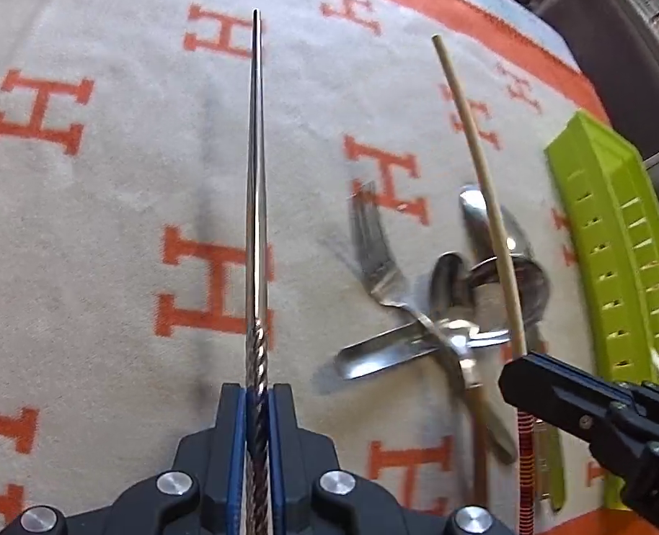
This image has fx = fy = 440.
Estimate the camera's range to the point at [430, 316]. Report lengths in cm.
Estimated at 20.4cm.
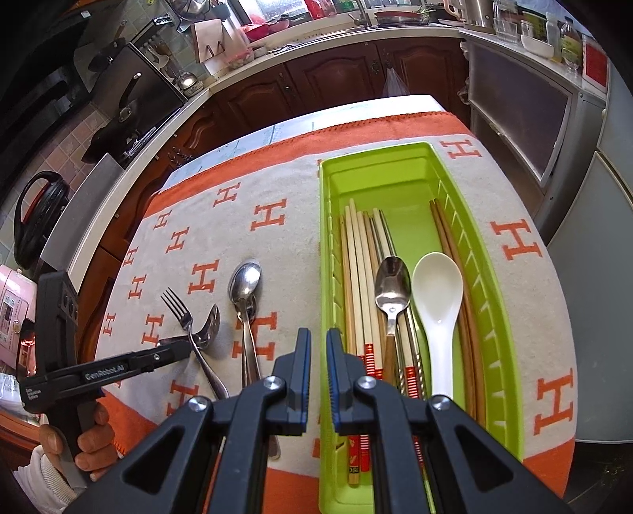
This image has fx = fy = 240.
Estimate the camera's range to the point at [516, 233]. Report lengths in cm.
Estimated at 17.3cm.
